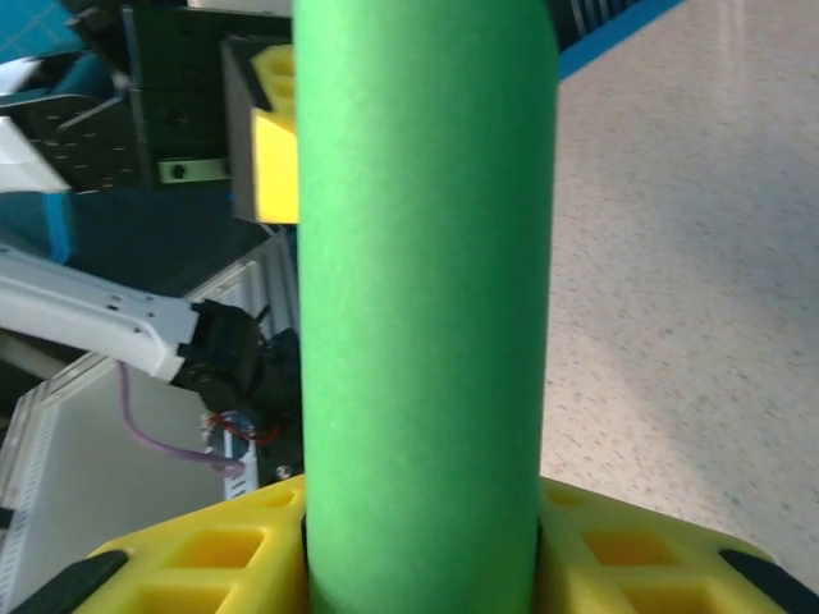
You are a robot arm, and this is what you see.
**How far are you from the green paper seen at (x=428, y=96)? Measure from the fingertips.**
Approx. 7.1 cm

